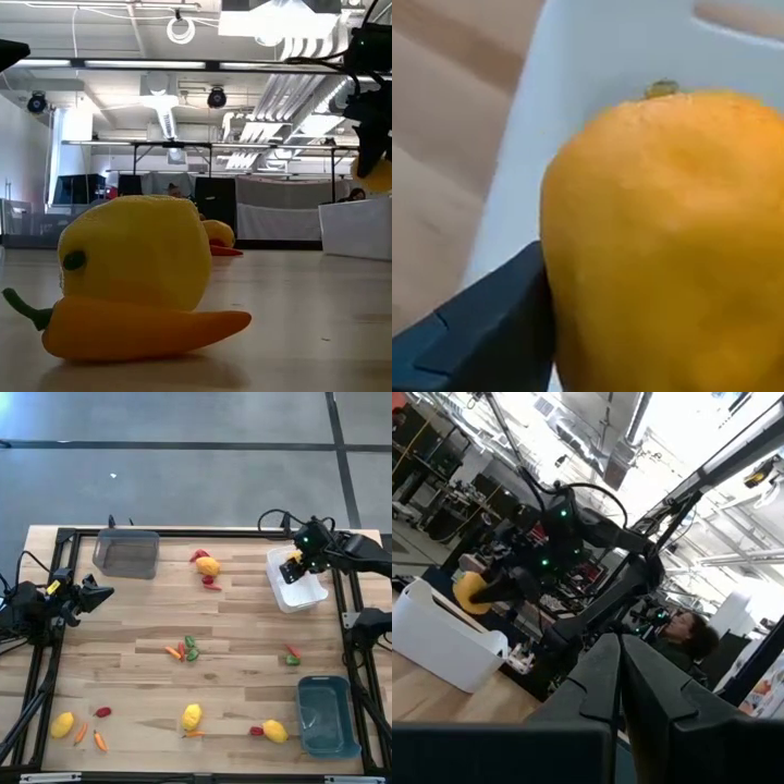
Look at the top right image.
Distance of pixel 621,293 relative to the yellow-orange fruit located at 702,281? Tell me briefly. I get 1.2 cm.
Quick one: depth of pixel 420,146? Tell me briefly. It's roughly 24.9 cm from the lens.
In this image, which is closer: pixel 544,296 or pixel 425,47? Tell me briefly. It looks like pixel 544,296 is nearer.
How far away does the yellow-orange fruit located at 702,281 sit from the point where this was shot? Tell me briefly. Roughly 7.8 cm from the viewpoint.
